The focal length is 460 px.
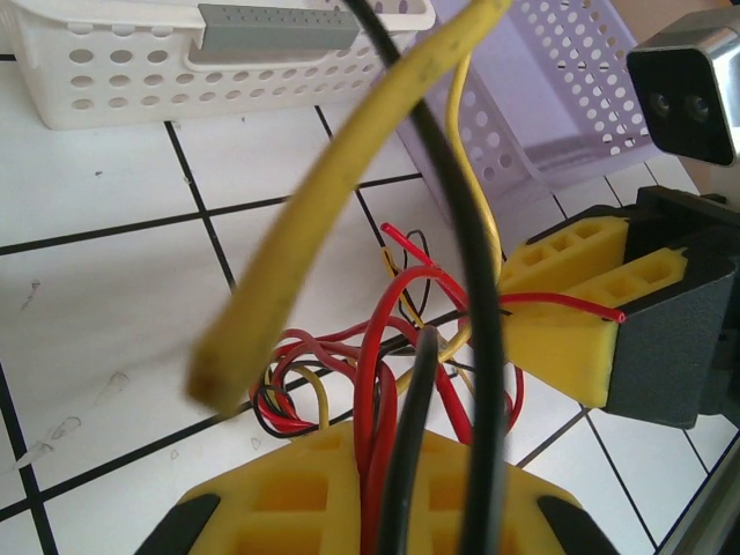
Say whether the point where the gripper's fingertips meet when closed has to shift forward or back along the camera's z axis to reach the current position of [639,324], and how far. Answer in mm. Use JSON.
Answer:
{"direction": "forward", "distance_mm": 41}

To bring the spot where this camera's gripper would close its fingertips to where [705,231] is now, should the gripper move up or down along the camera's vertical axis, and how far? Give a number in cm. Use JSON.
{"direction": "up", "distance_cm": 5.0}

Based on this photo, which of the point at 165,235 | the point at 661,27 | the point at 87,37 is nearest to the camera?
the point at 87,37

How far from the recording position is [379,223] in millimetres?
294

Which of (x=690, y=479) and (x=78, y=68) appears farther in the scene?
(x=690, y=479)

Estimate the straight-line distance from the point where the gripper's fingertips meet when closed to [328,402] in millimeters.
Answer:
144

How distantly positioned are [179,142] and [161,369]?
0.123 metres

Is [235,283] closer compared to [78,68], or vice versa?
[78,68]

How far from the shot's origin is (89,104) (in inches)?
8.18

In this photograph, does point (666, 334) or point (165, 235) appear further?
point (165, 235)

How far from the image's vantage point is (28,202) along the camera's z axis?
0.660 feet

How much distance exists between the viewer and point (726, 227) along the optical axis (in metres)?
0.149

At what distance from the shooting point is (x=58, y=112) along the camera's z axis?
20.6cm

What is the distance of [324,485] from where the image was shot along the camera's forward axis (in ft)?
0.239

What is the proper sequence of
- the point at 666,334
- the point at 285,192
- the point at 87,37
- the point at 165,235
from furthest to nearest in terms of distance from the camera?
1. the point at 285,192
2. the point at 165,235
3. the point at 87,37
4. the point at 666,334

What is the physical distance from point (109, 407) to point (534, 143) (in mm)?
387

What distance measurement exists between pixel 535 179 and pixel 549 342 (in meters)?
0.135

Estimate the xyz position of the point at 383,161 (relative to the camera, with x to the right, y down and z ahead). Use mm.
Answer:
(11, -82, 316)

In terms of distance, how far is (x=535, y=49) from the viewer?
1.545ft

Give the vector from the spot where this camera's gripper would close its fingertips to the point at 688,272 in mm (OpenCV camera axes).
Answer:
(95, -37, 43)

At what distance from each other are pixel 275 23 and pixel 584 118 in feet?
1.212

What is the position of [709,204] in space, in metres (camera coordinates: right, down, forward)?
(0.127, -0.028, 0.168)

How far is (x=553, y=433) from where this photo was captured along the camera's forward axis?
299mm

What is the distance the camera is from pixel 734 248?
138mm

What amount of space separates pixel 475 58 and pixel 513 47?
0.072 metres

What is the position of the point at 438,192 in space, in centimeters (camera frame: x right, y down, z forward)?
(4.9, -6.1, 31.9)

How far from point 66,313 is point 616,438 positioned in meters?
0.349
